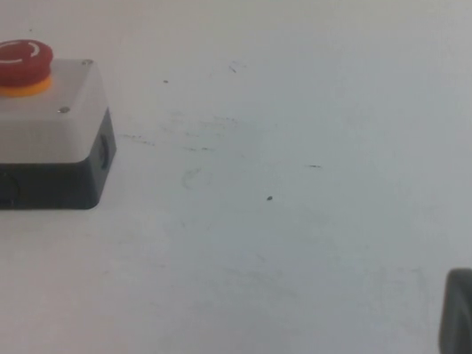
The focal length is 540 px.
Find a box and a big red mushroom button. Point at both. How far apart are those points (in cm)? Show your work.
Box: at (53, 134), depth ≈ 30.5 cm
Big red mushroom button: at (22, 60), depth ≈ 30.2 cm
Gap across the image ≈ 4.4 cm
Depth gap = 30.5 - 30.2 = 0.3 cm
Distance = √(gap across the image² + depth gap²) = √(4.4² + 0.3²) = 4.4 cm
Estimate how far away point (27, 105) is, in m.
0.305
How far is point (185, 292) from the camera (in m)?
0.290
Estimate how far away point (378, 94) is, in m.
0.467
